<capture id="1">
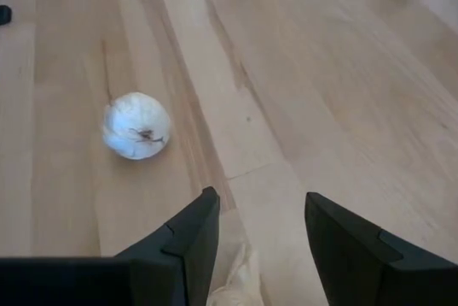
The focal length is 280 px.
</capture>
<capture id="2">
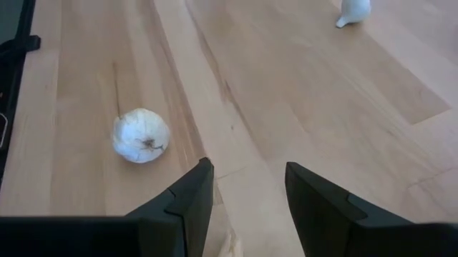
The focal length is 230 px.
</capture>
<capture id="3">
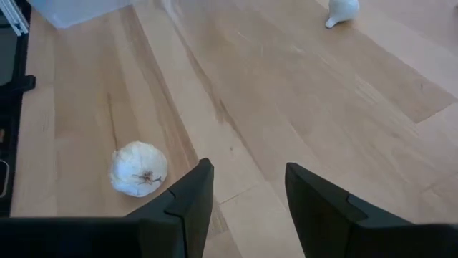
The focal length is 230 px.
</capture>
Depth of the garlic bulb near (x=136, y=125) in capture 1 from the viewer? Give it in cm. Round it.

roughly 18 cm

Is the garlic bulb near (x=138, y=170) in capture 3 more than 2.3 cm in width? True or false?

true

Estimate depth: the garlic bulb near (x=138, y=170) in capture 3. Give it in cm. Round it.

roughly 18 cm

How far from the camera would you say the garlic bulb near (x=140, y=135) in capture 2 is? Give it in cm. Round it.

roughly 18 cm

